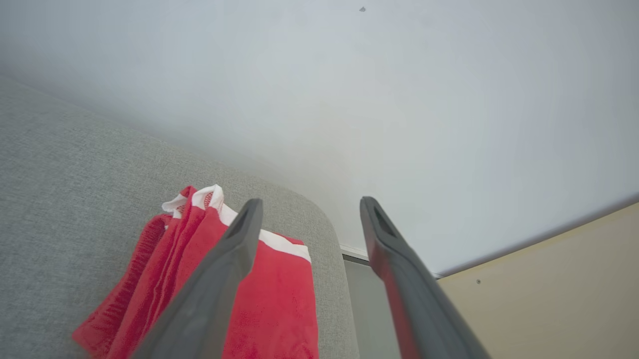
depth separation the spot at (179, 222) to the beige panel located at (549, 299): 50.9 centimeters
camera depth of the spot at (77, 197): 17.7 centimeters
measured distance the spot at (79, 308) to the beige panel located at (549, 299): 100.6 centimeters
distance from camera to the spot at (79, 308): 14.3 centimeters
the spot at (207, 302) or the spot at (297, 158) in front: The spot at (207, 302)
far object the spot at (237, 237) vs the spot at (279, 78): The spot at (279, 78)
